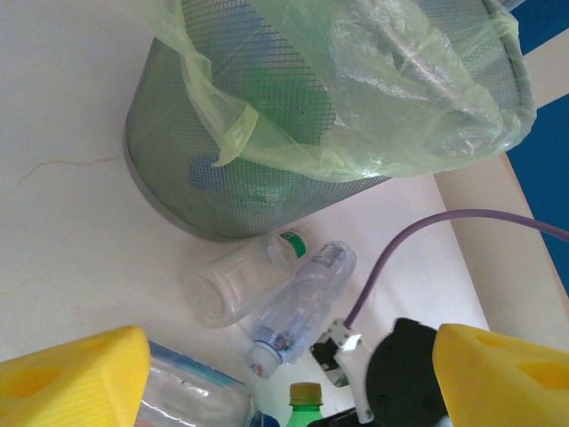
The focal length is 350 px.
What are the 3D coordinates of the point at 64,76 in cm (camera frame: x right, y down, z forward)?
(-21.7, -13.5, 34.1)

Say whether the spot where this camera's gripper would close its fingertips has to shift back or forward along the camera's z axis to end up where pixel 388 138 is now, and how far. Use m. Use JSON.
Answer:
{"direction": "forward", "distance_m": 0.059}

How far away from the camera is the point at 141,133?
30.8 centimetres

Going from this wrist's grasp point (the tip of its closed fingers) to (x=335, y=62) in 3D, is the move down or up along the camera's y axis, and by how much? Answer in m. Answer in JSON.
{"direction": "up", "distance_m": 0.088}

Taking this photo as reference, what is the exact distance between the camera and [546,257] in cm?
64.8

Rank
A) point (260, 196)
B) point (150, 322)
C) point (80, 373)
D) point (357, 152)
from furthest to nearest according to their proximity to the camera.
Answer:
point (150, 322)
point (260, 196)
point (357, 152)
point (80, 373)

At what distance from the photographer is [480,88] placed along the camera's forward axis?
15.0 centimetres

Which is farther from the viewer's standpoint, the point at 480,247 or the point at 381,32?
the point at 480,247

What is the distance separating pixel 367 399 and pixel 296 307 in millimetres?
165

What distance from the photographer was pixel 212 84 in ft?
0.67

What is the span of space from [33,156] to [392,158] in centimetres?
30.1

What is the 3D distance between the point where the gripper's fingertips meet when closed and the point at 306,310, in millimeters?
269

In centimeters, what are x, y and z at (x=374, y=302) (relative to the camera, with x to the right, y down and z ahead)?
(12.7, 12.7, 49.5)

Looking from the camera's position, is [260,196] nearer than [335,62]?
No

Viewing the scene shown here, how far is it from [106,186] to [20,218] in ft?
0.24

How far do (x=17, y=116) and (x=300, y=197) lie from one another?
259mm

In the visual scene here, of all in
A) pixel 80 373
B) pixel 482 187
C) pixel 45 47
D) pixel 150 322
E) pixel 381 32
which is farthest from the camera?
pixel 482 187

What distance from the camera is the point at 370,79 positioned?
0.424 feet

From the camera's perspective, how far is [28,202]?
285mm

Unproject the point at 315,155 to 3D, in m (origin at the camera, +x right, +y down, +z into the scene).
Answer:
(0.017, -0.033, 0.198)

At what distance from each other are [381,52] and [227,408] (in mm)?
276

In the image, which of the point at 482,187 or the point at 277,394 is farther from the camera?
the point at 482,187

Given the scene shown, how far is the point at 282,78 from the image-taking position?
18.0 centimetres

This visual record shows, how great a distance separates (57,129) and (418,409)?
1.176ft

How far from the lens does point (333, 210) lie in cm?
51.3

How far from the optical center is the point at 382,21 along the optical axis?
0.399ft

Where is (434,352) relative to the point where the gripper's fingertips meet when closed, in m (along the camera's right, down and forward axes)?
(0.039, 0.003, 0.001)
